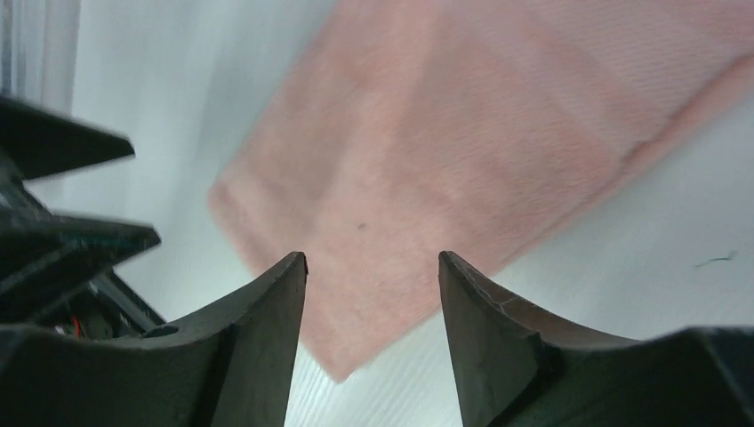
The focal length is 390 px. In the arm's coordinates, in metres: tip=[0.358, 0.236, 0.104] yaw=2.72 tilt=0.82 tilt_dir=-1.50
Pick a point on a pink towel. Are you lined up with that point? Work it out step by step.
Pink towel: pixel (467, 115)
Going straight down, the gripper lands at: (445, 216)
Offset right in the picture ~ 0.011 m
Offset up in the picture ~ 0.060 m
Picture right, in the arm's axes = (cos(yaw), sin(yaw)) = (cos(2.72), sin(2.72)) = (-0.912, 0.409)
Picture up, in the arm's axes = (-sin(yaw), cos(yaw)) = (-0.409, -0.912)
Move = offset right * picture right + offset up * picture up = 0.011 * (-0.912, 0.409) + 0.060 * (-0.409, -0.912) = (-0.035, -0.050) m
New position = tip + move = (0.358, 0.236) + (-0.035, -0.050) = (0.323, 0.186) m
Distance to move = sqrt((-0.035)**2 + (-0.050)**2) = 0.061 m
Lined up (within 0.02 m)? 0.061 >= 0.02, so no
